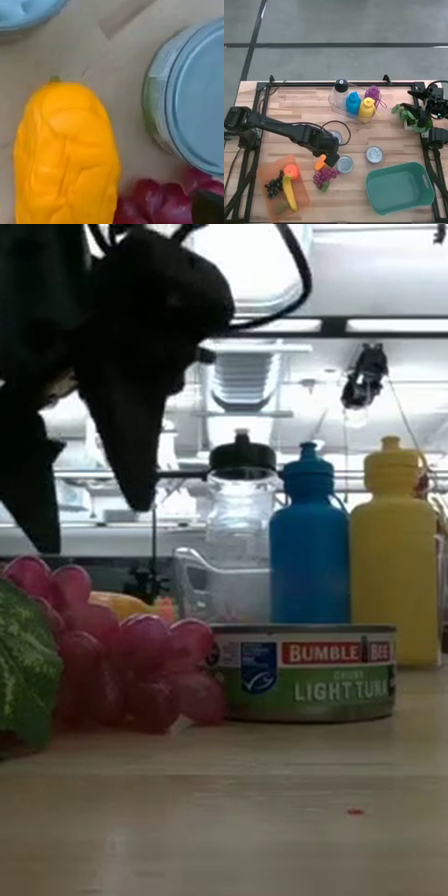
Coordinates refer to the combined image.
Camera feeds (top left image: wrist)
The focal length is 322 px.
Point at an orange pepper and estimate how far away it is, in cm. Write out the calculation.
Pixel: (65, 202)
Endpoints: (15, 197), (117, 197)
Apparent size = 117 - 15 = 102 px
True size: about 4.8 cm
Distance = focal length * true size / apparent size = 322 * 4.8 / 102 = 15.2 cm
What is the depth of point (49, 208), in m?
0.141
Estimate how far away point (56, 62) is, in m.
0.175
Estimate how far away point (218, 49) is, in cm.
16.2
